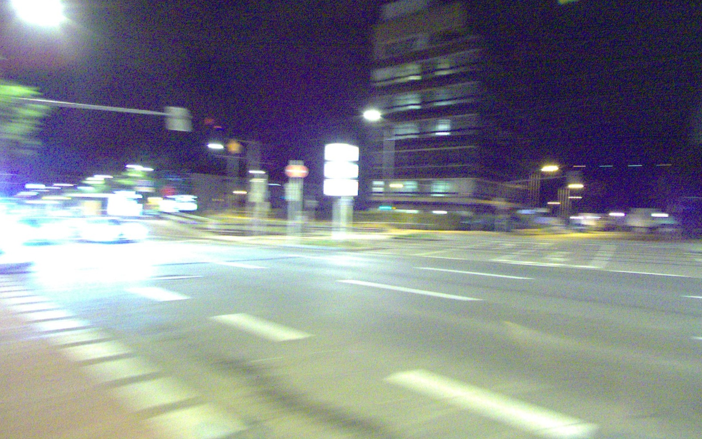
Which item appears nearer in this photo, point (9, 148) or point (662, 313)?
point (662, 313)

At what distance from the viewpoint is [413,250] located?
1553cm

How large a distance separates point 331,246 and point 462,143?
123 ft

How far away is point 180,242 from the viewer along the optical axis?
20.4 metres

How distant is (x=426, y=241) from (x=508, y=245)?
13.8 ft

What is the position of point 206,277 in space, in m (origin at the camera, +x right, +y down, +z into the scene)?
(-3.06, 1.19, 8.76)

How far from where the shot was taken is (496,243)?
20123 mm

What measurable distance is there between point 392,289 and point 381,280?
93 centimetres

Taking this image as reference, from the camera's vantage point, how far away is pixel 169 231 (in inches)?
1165

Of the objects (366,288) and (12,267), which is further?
(12,267)

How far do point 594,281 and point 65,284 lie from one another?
10.5m

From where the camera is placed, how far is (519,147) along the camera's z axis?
64436 millimetres

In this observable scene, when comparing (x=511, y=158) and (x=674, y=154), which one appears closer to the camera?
(x=674, y=154)

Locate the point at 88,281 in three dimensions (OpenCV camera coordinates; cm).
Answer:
(-506, 116, 801)

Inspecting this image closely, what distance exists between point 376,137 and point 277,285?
53.0 metres

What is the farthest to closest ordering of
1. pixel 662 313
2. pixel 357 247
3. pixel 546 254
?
pixel 357 247
pixel 546 254
pixel 662 313

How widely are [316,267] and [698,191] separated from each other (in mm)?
41351

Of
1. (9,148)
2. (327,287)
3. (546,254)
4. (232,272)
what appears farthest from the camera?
(9,148)

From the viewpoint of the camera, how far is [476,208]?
185ft

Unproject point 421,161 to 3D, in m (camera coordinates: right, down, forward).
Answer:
(9.53, -7.40, 54.30)

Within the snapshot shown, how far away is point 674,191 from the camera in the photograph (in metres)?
37.8

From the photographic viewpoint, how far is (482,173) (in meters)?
53.9

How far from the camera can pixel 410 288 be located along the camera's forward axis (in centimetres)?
760
